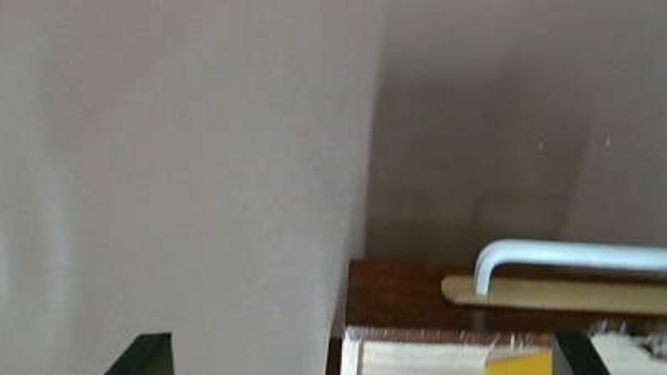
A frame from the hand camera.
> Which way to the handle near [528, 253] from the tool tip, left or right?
Right
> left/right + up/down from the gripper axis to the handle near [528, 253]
8.7 cm to the right, 5.4 cm down
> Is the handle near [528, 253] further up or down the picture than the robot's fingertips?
Up
